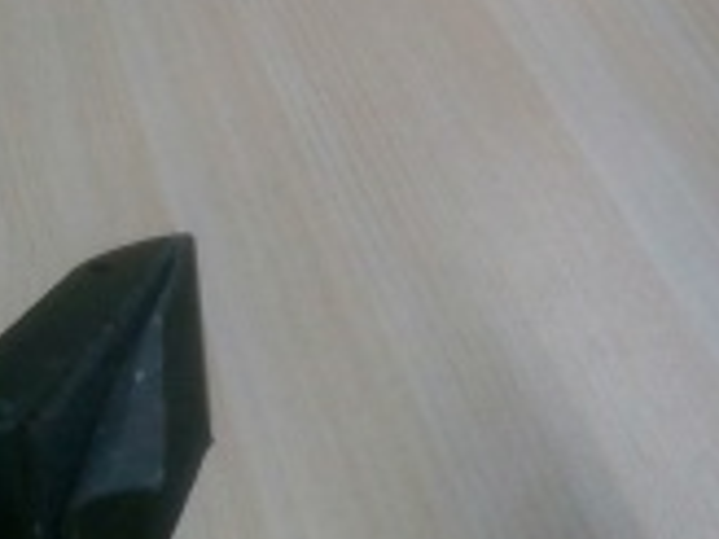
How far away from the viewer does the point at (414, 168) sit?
~19.2 centimetres
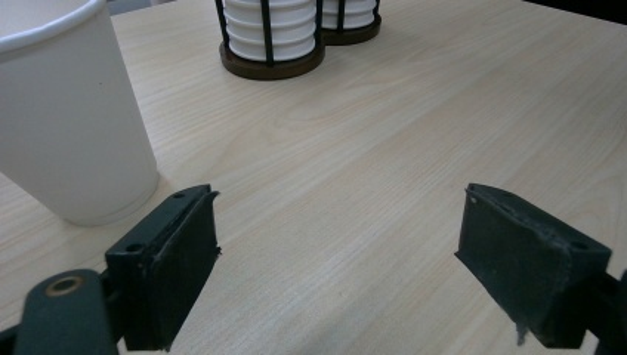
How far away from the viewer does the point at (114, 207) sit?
~17.6 centimetres
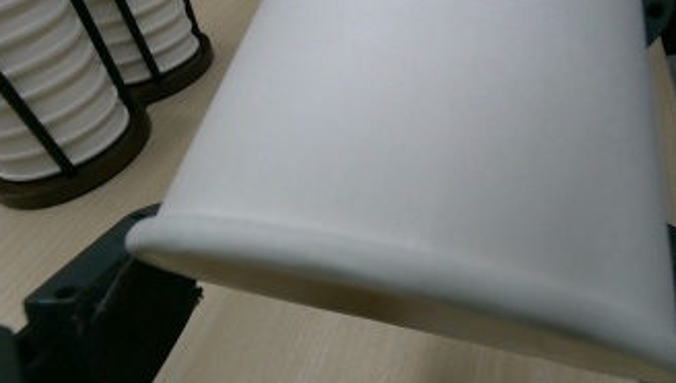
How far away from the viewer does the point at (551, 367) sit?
~15.4 centimetres
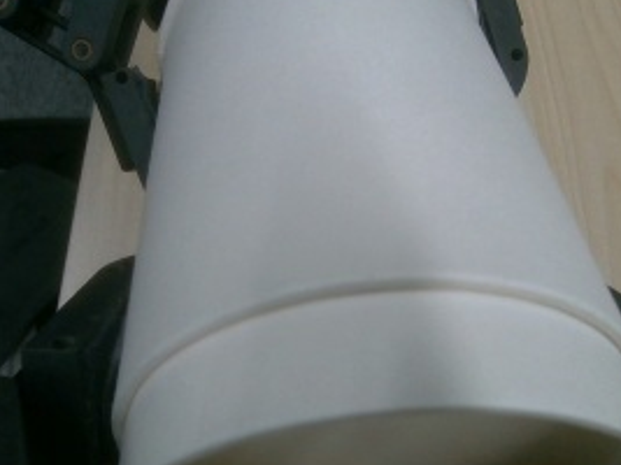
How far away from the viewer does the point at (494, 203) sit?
~6.3 centimetres
